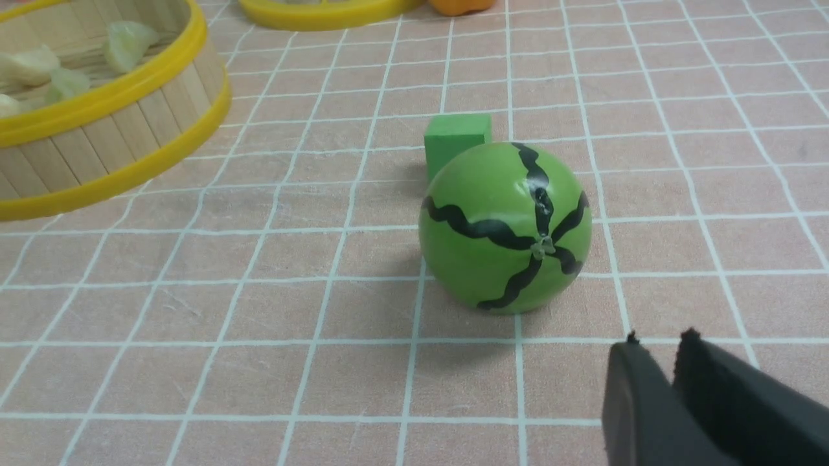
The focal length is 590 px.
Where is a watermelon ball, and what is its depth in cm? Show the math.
Location: (505, 223)
Edge pixels: (419, 228), (590, 228)
Apparent size = 590 - 419 = 171 px
True size ≈ 7.3 cm
Depth = focal length · true size / apparent size = 590 · 7.3 / 171 = 25.2 cm
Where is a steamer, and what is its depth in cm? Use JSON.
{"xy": [109, 142], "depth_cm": 37.5}
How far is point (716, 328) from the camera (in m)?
0.264
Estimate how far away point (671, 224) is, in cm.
31.5
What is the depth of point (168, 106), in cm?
39.5
